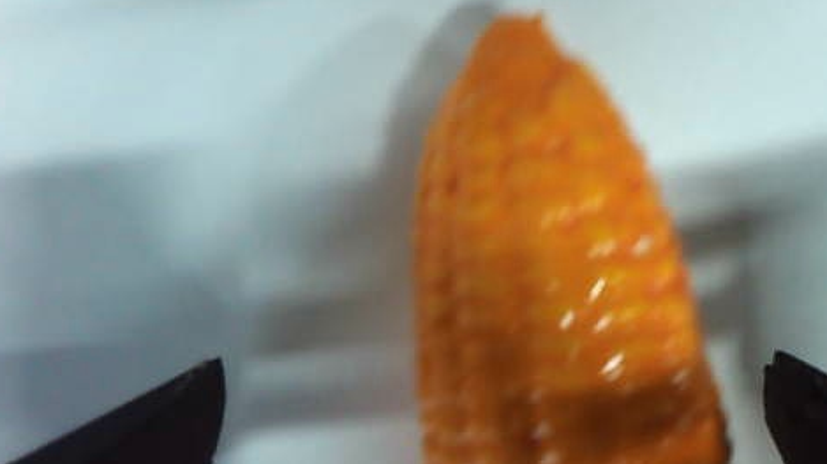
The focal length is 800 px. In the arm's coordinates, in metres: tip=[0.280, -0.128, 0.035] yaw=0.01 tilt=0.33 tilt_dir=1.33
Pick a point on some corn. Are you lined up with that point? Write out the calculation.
Corn: at (573, 399)
Going straight down, the gripper lands at: (497, 383)
Offset right in the picture ≈ 0.008 m
Offset up in the picture ≈ 0.004 m
Picture right, in the arm's axes = (cos(yaw), sin(yaw)) = (cos(0.01), sin(0.01)) = (1.000, 0.010)
Picture up, in the arm's axes = (-sin(yaw), cos(yaw)) = (-0.010, 1.000)
Move = offset right · picture right + offset up · picture up = 0.008 · (1.000, 0.010) + 0.004 · (-0.010, 1.000) = (0.008, 0.004) m
Goal = tip + move = (0.280, -0.128) + (0.008, 0.004) = (0.288, -0.124) m
Length of the move = √(0.008² + 0.004²) = 0.009 m
Lined up (within 0.02 m)? 0.009 < 0.02, so yes
